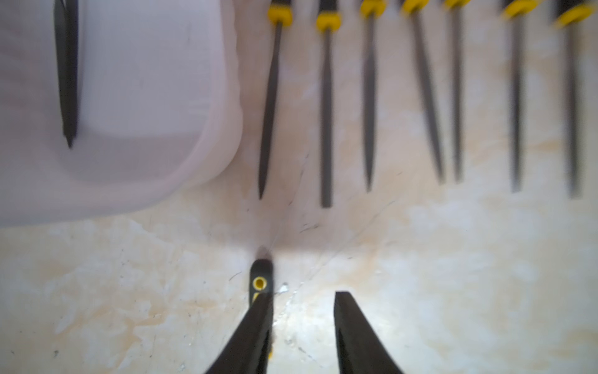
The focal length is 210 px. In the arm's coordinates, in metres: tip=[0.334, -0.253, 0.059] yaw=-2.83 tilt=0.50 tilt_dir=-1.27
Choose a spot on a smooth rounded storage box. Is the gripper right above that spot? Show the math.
Smooth rounded storage box: pixel (160, 118)
Going straight down, the gripper lands at: (301, 263)
Gap right in the image ~ -0.099 m
Gap up in the image ~ 0.096 m
Image right, in the arm's axes = (cos(yaw), sin(yaw)) = (cos(-2.83), sin(-2.83)) = (-0.952, -0.307)
Image up, in the arm's axes = (-sin(yaw), cos(yaw)) = (0.307, -0.952)
Move = gap right * image right + gap up * image up = -0.099 * (-0.952, -0.307) + 0.096 * (0.307, -0.952) = (0.124, -0.061) m
Goal = tip + move = (0.334, -0.253) + (0.124, -0.061) = (0.458, -0.314) m
Length of the move = sqrt(0.124**2 + (-0.061)**2) = 0.138 m
Lined up (within 0.02 m)? 0.138 >= 0.02, so no
